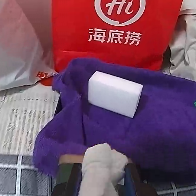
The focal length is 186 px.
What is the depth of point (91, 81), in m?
0.283
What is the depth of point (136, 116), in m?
0.312
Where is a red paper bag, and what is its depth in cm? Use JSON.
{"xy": [118, 8], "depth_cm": 26.8}
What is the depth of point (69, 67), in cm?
32.1
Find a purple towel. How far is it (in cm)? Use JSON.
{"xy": [152, 129], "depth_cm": 29.9}
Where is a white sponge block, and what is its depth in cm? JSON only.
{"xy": [115, 94], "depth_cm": 28.1}
